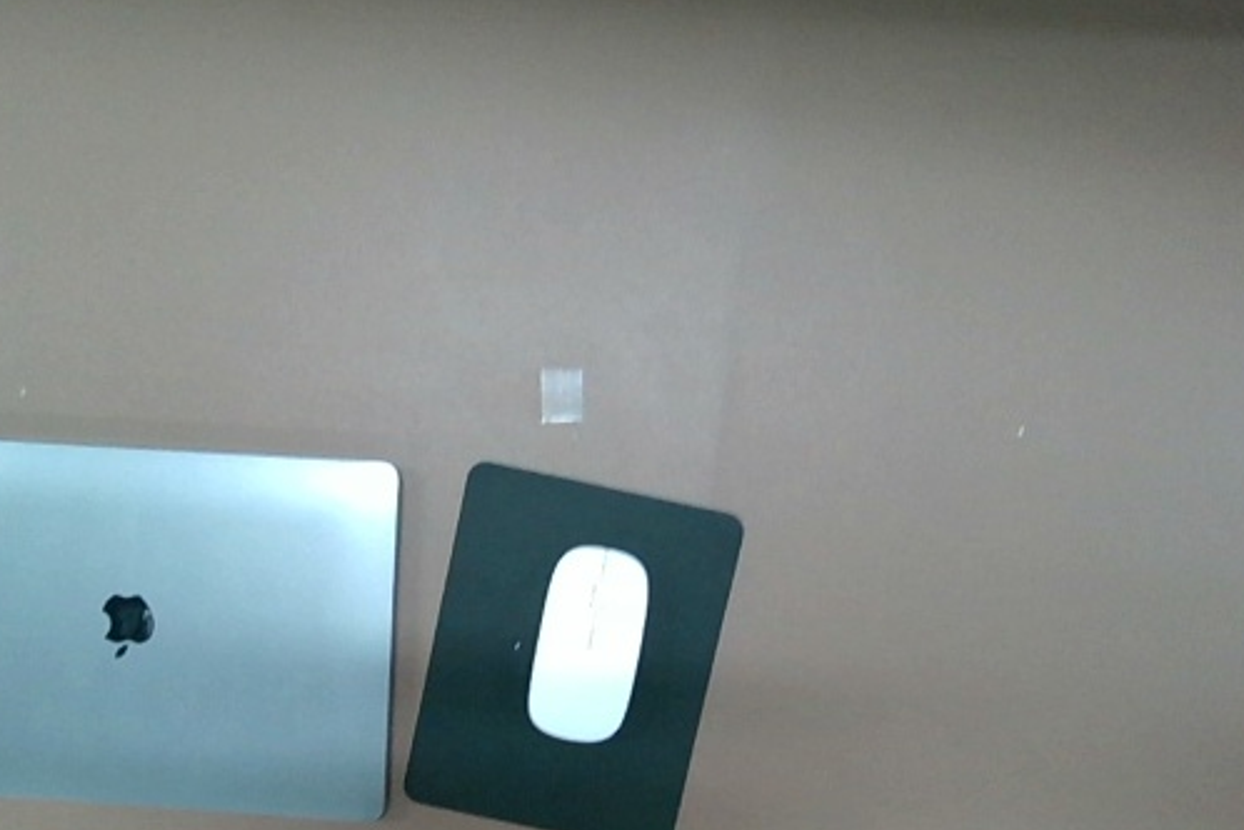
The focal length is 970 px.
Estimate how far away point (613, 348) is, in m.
0.55
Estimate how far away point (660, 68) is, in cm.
53.9
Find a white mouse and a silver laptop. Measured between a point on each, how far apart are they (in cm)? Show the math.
White mouse: pixel (598, 601), depth ~ 56.4 cm
Silver laptop: pixel (118, 626), depth ~ 56.1 cm
Offset in the image plane ~ 27.9 cm
Depth offset = 56.4 - 56.1 = 0.3 cm
Distance = sqrt(offset in the image plane**2 + depth offset**2) = sqrt(27.9**2 + 0.3**2) = 27.9 cm
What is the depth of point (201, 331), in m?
0.56
